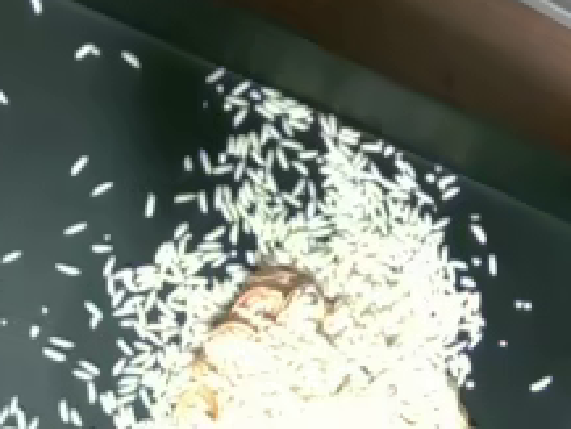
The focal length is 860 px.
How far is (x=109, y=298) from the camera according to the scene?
247 millimetres

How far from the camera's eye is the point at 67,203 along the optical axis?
0.24 meters

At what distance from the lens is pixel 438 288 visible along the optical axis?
0.27 meters

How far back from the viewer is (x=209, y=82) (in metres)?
0.25

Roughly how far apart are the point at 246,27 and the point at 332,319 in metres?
0.09

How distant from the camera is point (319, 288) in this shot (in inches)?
10.05

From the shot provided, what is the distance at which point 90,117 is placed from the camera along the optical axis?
0.24 meters

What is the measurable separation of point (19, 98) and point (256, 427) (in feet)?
0.39

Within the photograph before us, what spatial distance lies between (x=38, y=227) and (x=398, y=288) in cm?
10.9

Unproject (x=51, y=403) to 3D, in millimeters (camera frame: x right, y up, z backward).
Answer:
(-69, -56, -245)

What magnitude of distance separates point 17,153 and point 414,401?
140 mm

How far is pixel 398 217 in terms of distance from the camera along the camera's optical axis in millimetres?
263

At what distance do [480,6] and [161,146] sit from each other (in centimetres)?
10.7

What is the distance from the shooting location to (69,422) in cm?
24.7

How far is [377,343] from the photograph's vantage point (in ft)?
0.85

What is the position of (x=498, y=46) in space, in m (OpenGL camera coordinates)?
(0.065, 0.052, -0.270)

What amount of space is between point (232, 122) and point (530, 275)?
0.343 feet

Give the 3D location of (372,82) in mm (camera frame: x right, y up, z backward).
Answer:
(23, 35, -232)
